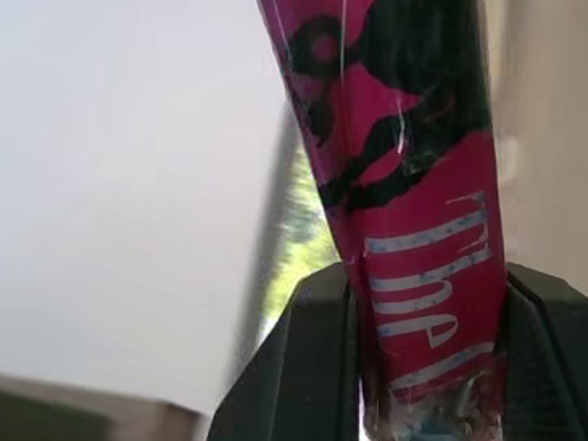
the point at (471, 219) z distance from camera ... 7.0 cm.
the point at (563, 337) depth ... 6.9 cm.
sensor-to-point at (376, 49) distance ... 6.2 cm.
distance from camera to the point at (369, 303) ... 7.6 cm.
